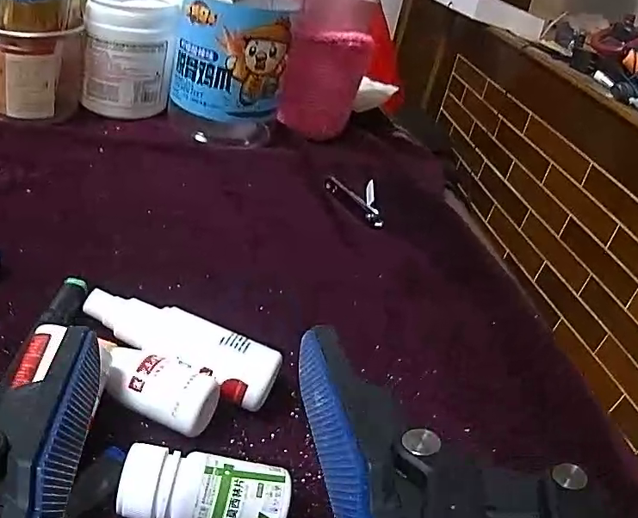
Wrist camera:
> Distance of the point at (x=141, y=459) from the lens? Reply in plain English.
I'd estimate 0.170 metres.
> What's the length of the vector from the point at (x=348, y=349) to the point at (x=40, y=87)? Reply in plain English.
Roughly 0.308 metres.
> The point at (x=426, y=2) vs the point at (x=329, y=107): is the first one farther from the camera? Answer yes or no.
yes
